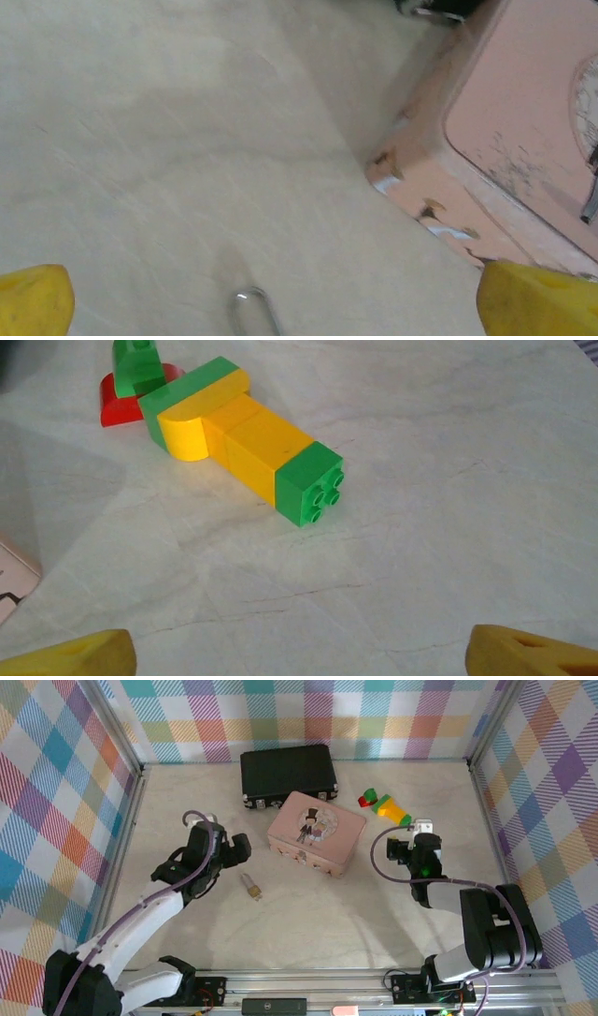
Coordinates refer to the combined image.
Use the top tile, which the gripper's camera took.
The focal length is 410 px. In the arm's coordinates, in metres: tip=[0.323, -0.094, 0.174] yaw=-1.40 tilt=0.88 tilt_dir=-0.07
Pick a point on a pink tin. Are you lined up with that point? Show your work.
Pink tin: pixel (505, 142)
Going straight down, the gripper lands at: (195, 296)
Gap right in the image ≈ 0.149 m
Gap up in the image ≈ 0.075 m
Image right, in the arm's axes = (cos(yaw), sin(yaw)) = (cos(-1.40), sin(-1.40)) = (0.170, -0.985)
Image up, in the arm's axes = (-sin(yaw), cos(yaw)) = (0.985, 0.170)
Move = gap right × image right + gap up × image up = 0.149 × (0.170, -0.985) + 0.075 × (0.985, 0.170) = (0.099, -0.134) m
Goal = tip + move = (0.323, -0.094) + (0.099, -0.134) = (0.422, -0.228) m
Length of the move = √(0.099² + (-0.134)²) = 0.167 m
Lined up (within 0.02 m)? 0.167 ≥ 0.02, so no
